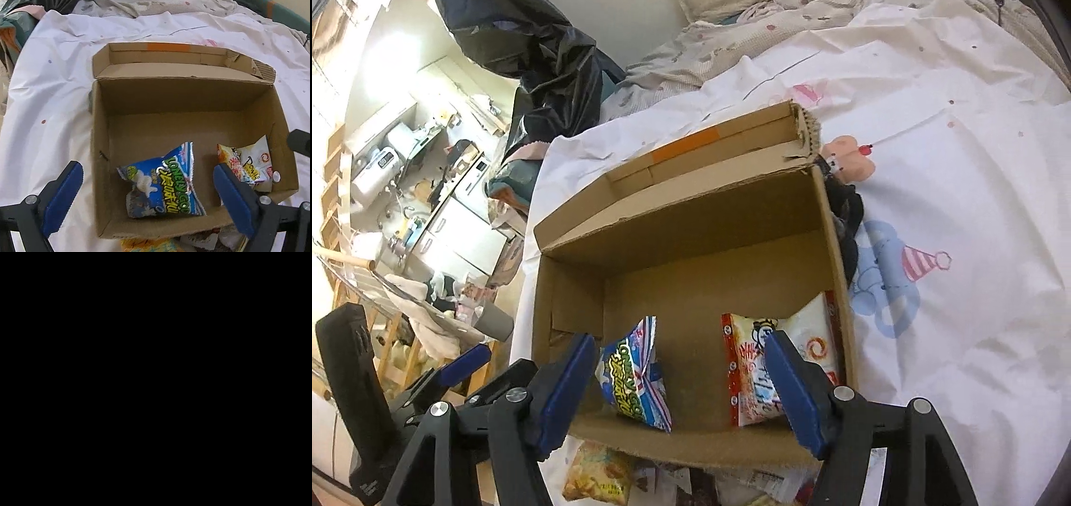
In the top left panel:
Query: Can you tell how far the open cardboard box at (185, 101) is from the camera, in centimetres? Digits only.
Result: 27.4
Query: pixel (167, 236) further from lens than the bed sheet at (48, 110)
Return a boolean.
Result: False
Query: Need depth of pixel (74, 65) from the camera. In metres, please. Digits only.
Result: 0.413
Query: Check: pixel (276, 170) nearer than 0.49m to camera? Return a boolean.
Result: True
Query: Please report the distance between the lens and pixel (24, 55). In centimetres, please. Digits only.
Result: 31.8
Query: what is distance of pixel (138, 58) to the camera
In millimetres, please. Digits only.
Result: 358
